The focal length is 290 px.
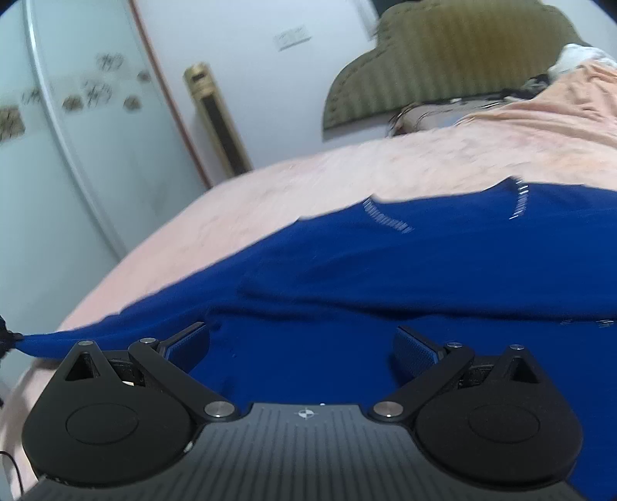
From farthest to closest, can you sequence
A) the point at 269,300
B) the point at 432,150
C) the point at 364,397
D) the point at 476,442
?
the point at 432,150, the point at 269,300, the point at 364,397, the point at 476,442

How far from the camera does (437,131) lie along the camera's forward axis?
1.838ft

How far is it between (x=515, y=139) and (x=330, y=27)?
1191 millimetres

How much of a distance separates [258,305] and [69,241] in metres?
0.854

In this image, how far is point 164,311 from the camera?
0.281m

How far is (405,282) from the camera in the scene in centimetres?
20.8

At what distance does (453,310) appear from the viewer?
165mm

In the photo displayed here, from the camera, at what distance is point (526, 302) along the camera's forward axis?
0.467 feet

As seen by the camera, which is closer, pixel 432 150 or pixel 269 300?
pixel 269 300

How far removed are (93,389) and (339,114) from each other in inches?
57.74

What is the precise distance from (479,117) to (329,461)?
0.733 metres

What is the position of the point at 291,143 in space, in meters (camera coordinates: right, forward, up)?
(-0.073, 1.432, 0.599)

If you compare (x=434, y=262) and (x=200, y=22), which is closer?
(x=434, y=262)

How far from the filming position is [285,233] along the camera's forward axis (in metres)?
0.349

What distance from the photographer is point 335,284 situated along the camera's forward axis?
23.4cm

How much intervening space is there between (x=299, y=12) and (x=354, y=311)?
1.529 meters

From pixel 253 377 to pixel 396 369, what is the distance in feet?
0.312

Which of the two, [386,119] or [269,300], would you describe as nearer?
[269,300]

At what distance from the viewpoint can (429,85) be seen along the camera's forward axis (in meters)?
1.141

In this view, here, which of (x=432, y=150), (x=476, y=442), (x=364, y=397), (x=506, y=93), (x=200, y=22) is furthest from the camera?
(x=200, y=22)

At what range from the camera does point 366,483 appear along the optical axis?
0.119 feet

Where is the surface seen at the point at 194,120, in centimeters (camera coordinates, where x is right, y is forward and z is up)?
(-62.2, 140.6, 77.1)

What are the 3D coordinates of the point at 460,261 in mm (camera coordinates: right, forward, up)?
(123, 204, -4)
